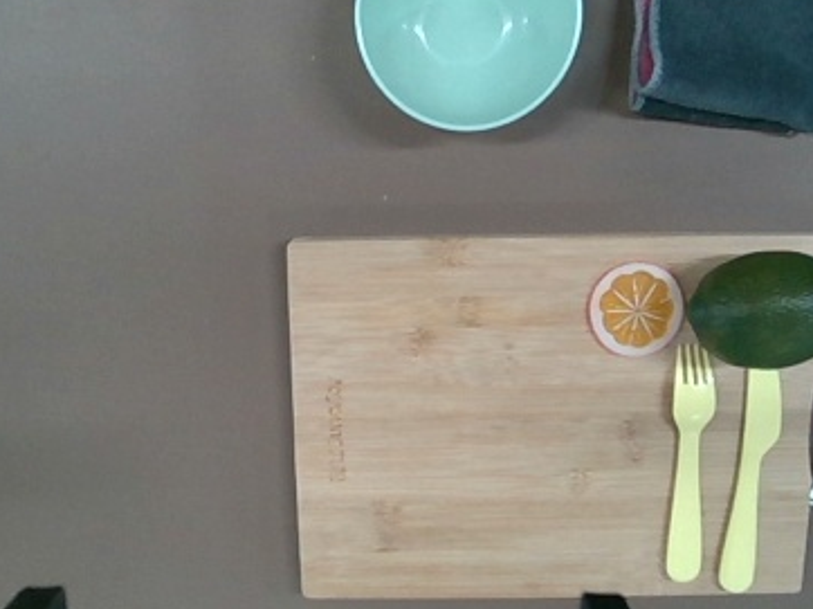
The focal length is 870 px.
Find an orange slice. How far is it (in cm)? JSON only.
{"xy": [636, 304], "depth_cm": 52.4}
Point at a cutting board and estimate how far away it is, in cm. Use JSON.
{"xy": [486, 457], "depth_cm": 55.1}
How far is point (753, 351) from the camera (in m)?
0.48
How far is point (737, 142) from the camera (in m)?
0.52
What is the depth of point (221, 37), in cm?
51.4
